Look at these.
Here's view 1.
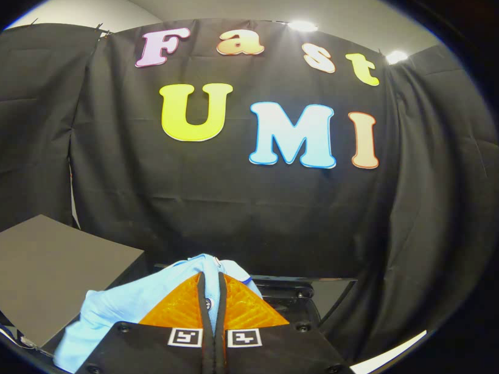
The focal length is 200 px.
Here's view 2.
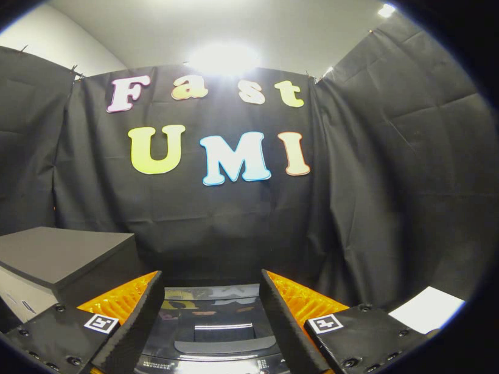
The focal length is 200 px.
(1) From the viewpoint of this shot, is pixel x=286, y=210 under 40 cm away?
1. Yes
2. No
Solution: 2
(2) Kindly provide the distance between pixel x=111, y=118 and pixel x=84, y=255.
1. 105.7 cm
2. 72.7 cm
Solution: 1
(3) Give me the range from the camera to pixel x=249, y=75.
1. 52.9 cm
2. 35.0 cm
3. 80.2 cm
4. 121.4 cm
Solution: 4
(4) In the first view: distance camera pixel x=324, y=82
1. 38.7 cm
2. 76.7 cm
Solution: 2
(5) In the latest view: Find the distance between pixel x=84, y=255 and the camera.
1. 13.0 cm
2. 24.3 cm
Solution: 2
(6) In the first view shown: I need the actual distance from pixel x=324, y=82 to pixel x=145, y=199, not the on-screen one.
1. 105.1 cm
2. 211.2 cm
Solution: 1
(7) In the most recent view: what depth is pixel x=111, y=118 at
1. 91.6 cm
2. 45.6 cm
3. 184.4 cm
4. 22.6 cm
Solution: 1
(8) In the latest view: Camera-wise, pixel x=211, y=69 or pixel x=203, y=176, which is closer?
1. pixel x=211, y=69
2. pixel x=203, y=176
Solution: 2
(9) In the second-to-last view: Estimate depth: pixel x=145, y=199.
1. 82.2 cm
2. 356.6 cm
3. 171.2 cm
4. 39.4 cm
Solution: 1
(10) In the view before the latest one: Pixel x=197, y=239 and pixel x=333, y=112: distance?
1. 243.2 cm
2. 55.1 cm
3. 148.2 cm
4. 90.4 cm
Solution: 4
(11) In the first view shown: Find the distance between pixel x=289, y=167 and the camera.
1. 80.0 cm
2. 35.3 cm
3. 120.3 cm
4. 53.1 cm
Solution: 1
